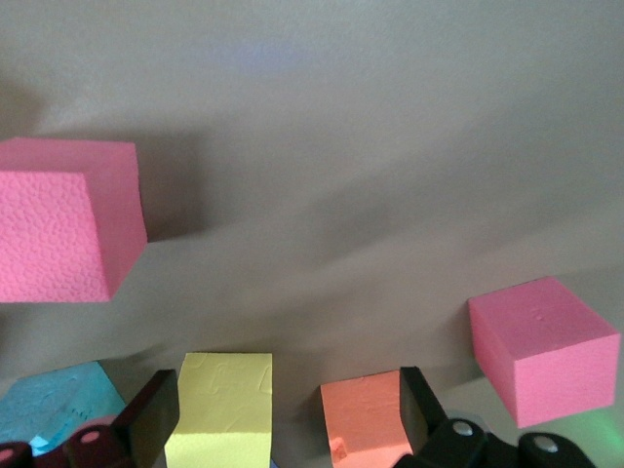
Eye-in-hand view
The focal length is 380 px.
From the viewpoint of the camera, is the chipped blue block at 44,407 to the right or left of the orange block at 367,436? Answer: left
Is the yellow block at 224,389 too far for the gripper's fingertips, given they can travel 5 centimeters at most? Write 1 for yes and 0 for no. Answer: 1
